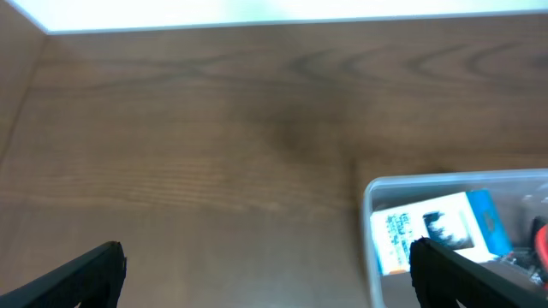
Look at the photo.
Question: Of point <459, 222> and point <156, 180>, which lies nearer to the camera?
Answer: Point <459, 222>

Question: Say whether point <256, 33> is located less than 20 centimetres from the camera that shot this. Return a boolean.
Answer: False

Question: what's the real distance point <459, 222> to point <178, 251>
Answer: 38 centimetres

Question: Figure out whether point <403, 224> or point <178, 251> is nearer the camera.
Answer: Point <403, 224>

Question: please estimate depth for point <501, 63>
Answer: 45 centimetres

